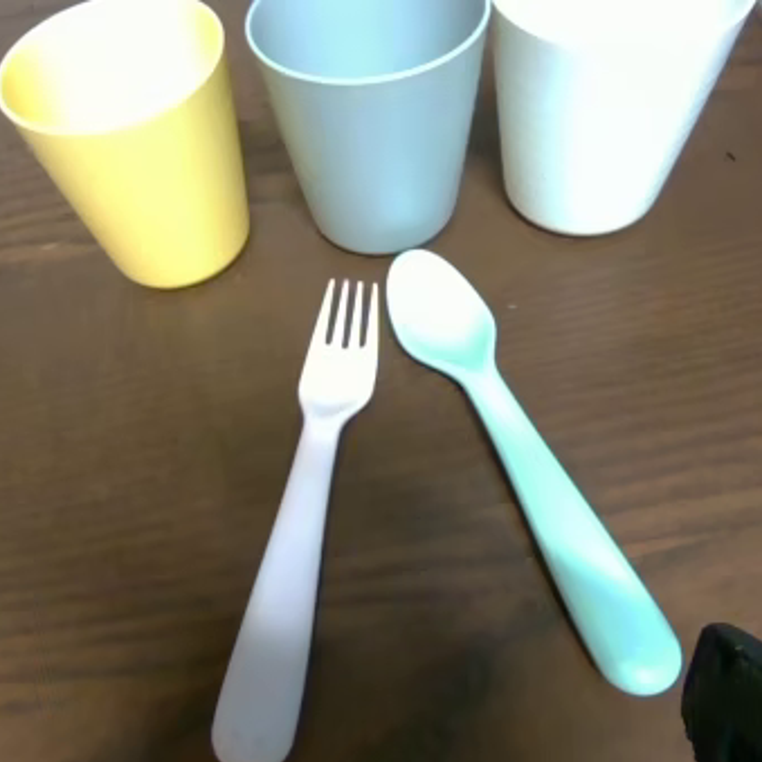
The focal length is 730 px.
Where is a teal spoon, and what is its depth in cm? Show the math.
Location: (443, 322)
Opposite edges: (401, 255), (665, 689)
Size in the image = sqrt((665 - 401)**2 + (689 - 255)**2) = 508 px
Real size ~ 16.5 cm
Depth = focal length * real size / size in the image = 730 * 16.5 / 508 = 23.7 cm
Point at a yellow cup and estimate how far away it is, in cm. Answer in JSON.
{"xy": [113, 88], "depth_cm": 26.8}
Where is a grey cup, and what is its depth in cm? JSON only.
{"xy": [369, 59], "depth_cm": 27.4}
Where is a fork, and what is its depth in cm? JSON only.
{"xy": [259, 704], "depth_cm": 19.5}
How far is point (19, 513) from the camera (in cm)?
24.2
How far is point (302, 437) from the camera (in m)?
0.241
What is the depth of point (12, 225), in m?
0.322
